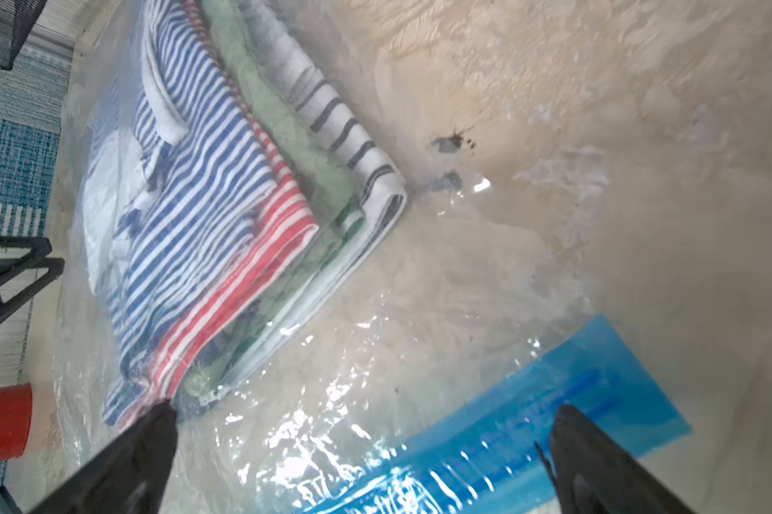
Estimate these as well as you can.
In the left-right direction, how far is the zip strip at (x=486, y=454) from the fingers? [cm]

4.1 centimetres to the right

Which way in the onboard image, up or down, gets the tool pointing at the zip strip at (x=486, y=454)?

down

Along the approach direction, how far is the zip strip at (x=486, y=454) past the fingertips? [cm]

~1.9 centimetres

